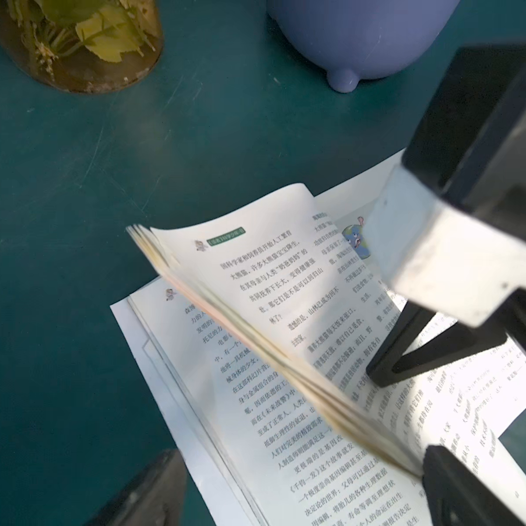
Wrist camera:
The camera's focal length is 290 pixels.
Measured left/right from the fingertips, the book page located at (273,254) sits 28 millimetres to the left.
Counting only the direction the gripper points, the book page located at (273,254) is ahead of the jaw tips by 167 millimetres.
